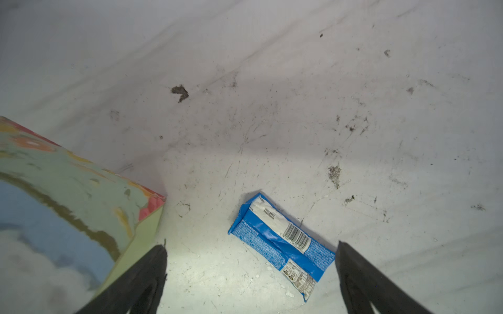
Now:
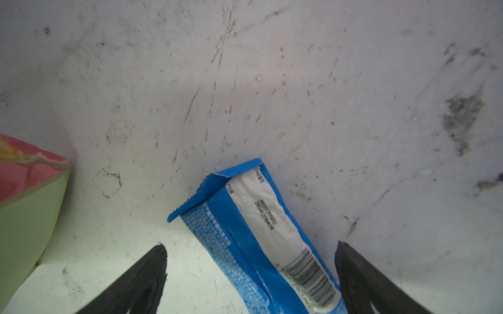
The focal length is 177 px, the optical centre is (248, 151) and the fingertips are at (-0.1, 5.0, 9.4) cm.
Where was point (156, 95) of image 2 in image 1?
[212, 165]
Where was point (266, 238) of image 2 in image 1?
[271, 223]
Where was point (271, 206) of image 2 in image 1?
[270, 209]
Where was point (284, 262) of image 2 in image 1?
[282, 231]
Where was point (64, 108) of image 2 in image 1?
[164, 172]
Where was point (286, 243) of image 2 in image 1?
[281, 223]
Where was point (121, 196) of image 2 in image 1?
[189, 215]
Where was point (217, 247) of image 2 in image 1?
[253, 238]
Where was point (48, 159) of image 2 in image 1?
[159, 196]
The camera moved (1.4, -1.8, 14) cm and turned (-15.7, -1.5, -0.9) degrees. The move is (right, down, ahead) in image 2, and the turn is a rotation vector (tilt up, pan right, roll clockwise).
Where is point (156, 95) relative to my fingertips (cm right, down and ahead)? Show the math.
Same point in image 1: (212, 165)
Lens distortion: small
Without the rotation = (212, 165) rotated by (15.7, 1.5, 0.9) degrees = (216, 116)
Disparity in x = 216 - 156 = 60 px
Pixels from centre = 216 - 248 = -32 px
Depth = (focal length * move right - pixels from centre * move ahead) / disparity = (177 * 1.4 - (-32) * 14) / 60 = (247.8 - (-448)) / 60 = 695.8 / 60 = 11.6 cm
Right of the camera: about -6.0 cm
Down from the camera: about -3.5 cm
Offset = (right, down, depth) - fingertips = (-6.0, -3.5, 11.6) - (-0.1, 5.0, 9.4) = (-5.9, -8.5, 2.2) cm
Would the fingertips close on that exact spot? no
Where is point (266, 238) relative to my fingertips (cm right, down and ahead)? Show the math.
Same point in image 1: (271, 223)
Lens distortion: small, but non-square pixels can throw off triangulation
Depth by eye: about 9.3 cm
Right of the camera: about 0.9 cm
Down from the camera: about 4.3 cm
Offset = (right, down, depth) - fingertips = (0.9, 4.3, 9.3) - (-0.1, 5.0, 9.4) = (1.0, -0.7, -0.1) cm
Would the fingertips close on that exact spot? yes
